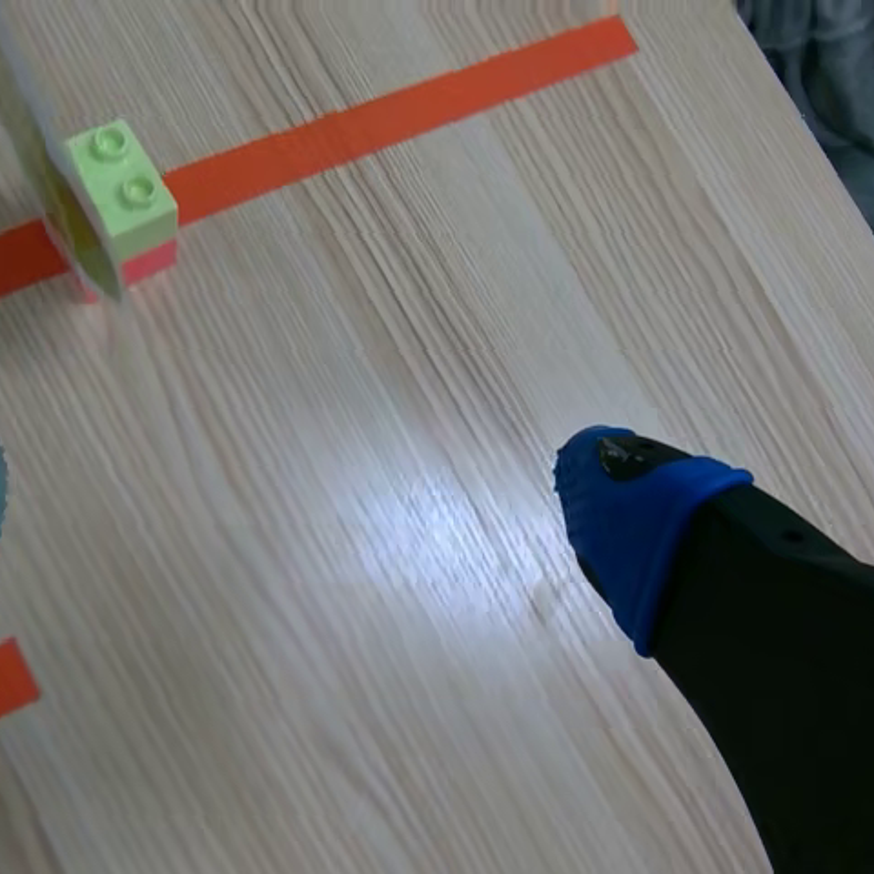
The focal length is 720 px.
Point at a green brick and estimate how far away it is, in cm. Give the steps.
Position in the image: (124, 186)
Endpoints: (100, 129), (152, 247)
Apparent size = √((152 - 100)² + (247 - 129)²) = 129 px
Actual size ≈ 3.3 cm
Distance = focal length × actual size / apparent size = 720 × 3.3 / 129 = 18.4 cm
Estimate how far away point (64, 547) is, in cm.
21.5
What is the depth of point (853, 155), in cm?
39.5
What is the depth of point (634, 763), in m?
0.243
